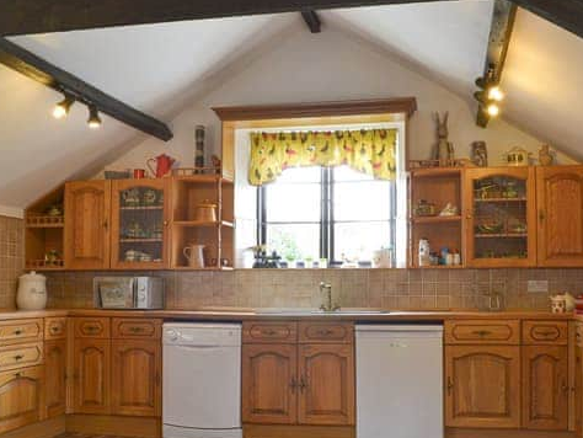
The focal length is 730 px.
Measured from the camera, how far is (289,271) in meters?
5.82

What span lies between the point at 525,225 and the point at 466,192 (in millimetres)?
486

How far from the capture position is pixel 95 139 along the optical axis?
570cm

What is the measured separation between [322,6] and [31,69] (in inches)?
82.2

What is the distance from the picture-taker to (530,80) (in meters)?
4.39

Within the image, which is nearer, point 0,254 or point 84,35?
point 84,35

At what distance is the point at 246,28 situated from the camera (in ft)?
18.0

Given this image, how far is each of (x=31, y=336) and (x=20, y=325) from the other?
0.53ft

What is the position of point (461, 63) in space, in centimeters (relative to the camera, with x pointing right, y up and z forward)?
(109, 99, 475)

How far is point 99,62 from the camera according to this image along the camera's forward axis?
474 centimetres

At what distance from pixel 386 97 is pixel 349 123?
1.16ft

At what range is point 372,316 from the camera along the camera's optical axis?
494cm

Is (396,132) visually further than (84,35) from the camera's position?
Yes

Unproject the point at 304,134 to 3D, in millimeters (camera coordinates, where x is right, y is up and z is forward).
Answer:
(105, 687, 6015)

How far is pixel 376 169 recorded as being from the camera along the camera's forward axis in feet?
19.2

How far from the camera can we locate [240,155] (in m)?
6.01

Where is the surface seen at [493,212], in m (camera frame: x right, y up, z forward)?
(1.49, 0.05, 5.41)

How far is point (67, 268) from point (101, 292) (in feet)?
1.53

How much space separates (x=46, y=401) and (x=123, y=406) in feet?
1.81

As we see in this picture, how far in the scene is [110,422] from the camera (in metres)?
5.41

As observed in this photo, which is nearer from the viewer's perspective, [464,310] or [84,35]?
[84,35]
